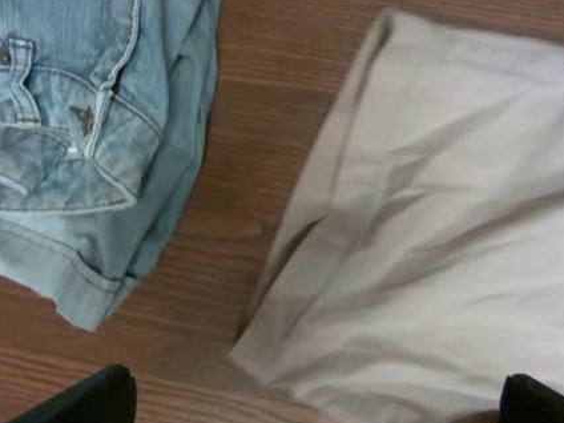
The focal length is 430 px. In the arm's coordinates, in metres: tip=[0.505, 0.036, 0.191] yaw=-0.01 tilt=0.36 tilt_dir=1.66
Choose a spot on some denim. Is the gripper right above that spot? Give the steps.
Denim: pixel (53, 88)
Where the gripper would land: (329, 257)
Error right in the image ≈ -0.166 m
Error up in the image ≈ 0.105 m
Image right, in the arm's axes = (cos(yaw), sin(yaw)) = (cos(-0.01), sin(-0.01)) = (1.000, -0.010)
Image up, in the arm's axes = (-sin(yaw), cos(yaw)) = (0.010, 1.000)
Move = error right · image right + error up · image up = -0.166 · (1.000, -0.010) + 0.105 · (0.010, 1.000) = (-0.165, 0.107) m
Goal = tip + move = (0.505, 0.036) + (-0.165, 0.107) = (0.340, 0.143) m
Distance to move = √((-0.165)² + 0.107²) = 0.197 m
Lined up (within 0.02 m)? 0.197 ≥ 0.02, so no
